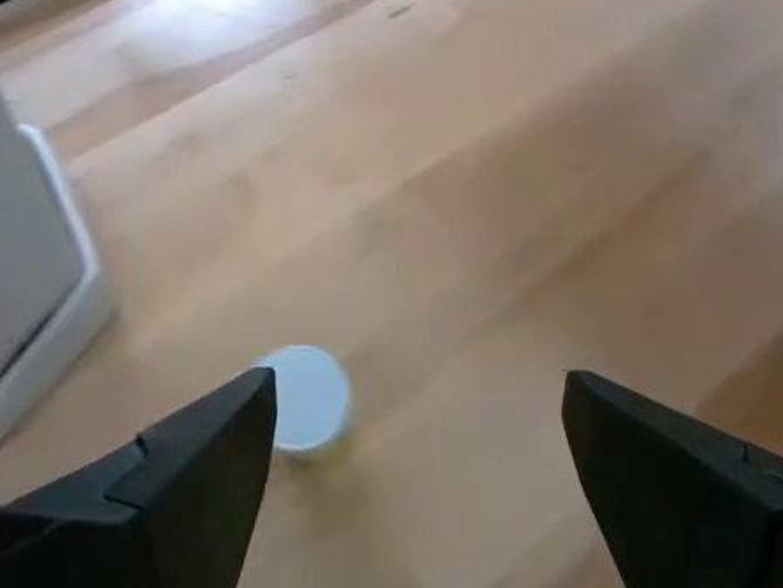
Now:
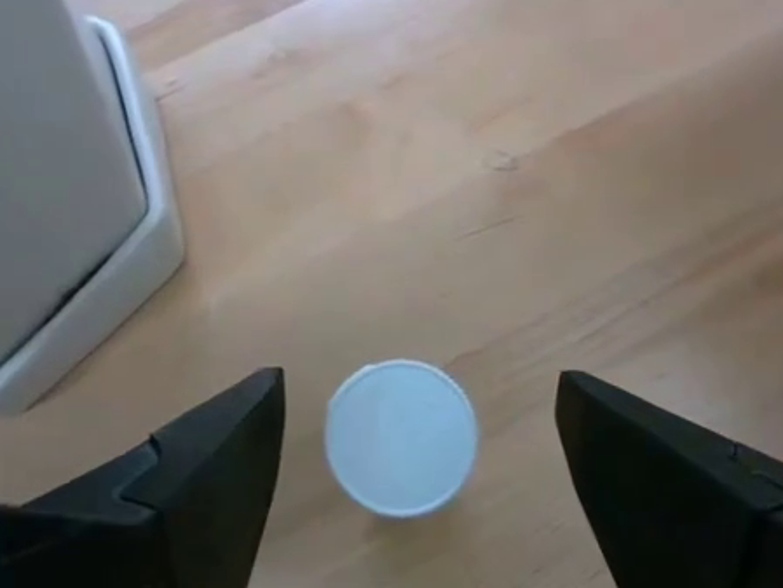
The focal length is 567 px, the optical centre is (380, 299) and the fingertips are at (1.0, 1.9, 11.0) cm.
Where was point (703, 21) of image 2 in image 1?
[501, 87]
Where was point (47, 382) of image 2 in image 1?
[8, 425]
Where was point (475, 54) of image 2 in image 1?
[332, 127]
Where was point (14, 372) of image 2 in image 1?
out of view
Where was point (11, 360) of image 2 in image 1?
out of view
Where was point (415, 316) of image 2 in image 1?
[309, 329]
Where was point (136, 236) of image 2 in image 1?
[76, 294]
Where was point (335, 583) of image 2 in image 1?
[272, 548]
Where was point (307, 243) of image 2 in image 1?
[217, 285]
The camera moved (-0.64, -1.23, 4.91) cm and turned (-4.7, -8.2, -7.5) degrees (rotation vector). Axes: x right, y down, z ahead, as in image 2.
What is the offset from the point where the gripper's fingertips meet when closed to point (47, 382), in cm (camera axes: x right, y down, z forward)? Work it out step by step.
In image 1: (8, 425)
Lens distortion: small
Without the rotation = (8, 425) rotated by (4.7, 8.2, 7.5) degrees = (109, 329)
Parallax in x = 109 − 47 = 62 px
Pixels from centre = 109 − 380 = -271 px
Depth = (focal length × move right − pixels from centre × move ahead) / parallax = (567 × (-0.64) − (-271) × 4.91) / 62 = (-362.88 − (-1330.61)) / 62 = 967.73 / 62 = 15.6 cm
Right of the camera = (x − centre x) × depth / focal length = (47 − 380) × 15.6 / 567 = -9.2 cm
Down from the camera = (y − centre y) × depth / focal length = (382 − 299) × 15.6 / 567 = 2.3 cm
Offset = (right, down, depth) − fingertips = (-9.2, 2.3, 15.6) − (1.0, 1.9, 11.0) = (-10.2, 0.4, 4.6) cm
Between the fingers? no
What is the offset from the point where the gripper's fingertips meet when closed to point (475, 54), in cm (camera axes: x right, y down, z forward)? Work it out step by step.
In image 1: (332, 127)
Lens distortion: small
Without the rotation = (332, 127) rotated by (4.7, 8.2, 7.5) degrees = (440, 75)
Parallax in x = 440 − 475 = -35 px
Pixels from centre = 440 − 380 = 60 px
Depth = (focal length × move right − pixels from centre × move ahead) / parallax = (567 × (-0.64) − 60 × 4.91) / (-35) = (-362.88 − 294.6) / (-35) = -657.48 / (-35) = 18.8 cm
Right of the camera = (x − centre x) × depth / focal length = (475 − 380) × 18.8 / 567 = 3.1 cm
Down from the camera = (y − centre y) × depth / focal length = (54 − 299) × 18.8 / 567 = -8.1 cm
Offset = (right, down, depth) − fingertips = (3.1, -8.1, 18.8) − (1.0, 1.9, 11.0) = (2.1, -10.0, 7.8) cm
Between the fingers? no
